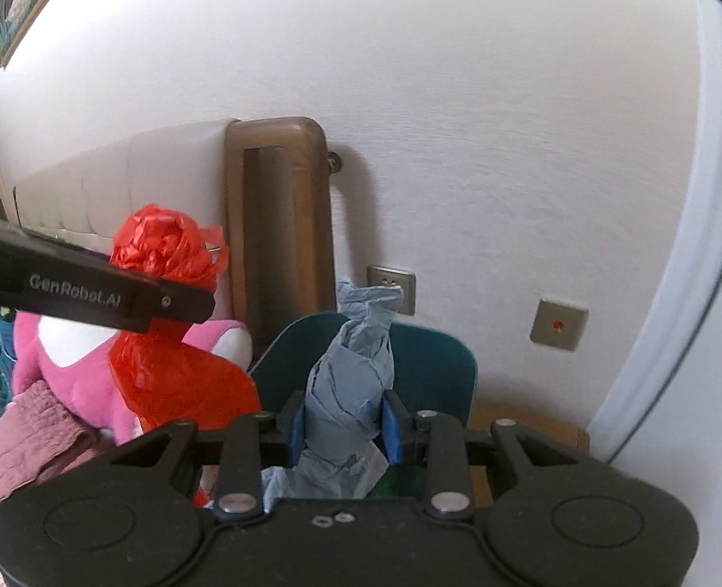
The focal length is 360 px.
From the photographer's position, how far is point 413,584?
0.037 meters

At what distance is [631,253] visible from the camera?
394 millimetres

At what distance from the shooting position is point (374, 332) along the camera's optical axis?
0.126m

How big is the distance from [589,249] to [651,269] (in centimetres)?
10.6

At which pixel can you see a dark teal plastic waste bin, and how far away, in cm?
(436,366), 40.1 cm

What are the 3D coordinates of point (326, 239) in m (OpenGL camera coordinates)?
(-0.048, 0.076, -0.499)

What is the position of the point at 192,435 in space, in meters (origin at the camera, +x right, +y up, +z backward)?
(-0.043, -0.036, -0.079)

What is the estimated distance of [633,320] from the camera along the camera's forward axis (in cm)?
43.3

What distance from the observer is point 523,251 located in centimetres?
46.8

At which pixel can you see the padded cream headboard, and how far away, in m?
(110, 188), 0.595 m

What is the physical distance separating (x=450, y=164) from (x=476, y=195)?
0.055 meters

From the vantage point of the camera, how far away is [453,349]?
37.3 cm

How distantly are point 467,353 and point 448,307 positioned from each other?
0.223 meters

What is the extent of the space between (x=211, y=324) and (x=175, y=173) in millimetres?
259

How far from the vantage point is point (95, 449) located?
389 millimetres

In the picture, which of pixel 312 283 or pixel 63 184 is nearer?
pixel 312 283

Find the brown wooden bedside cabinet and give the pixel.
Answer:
(522, 420)

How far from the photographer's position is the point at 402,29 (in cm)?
37.1

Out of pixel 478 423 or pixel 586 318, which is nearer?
pixel 586 318

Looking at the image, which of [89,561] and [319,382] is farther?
[319,382]
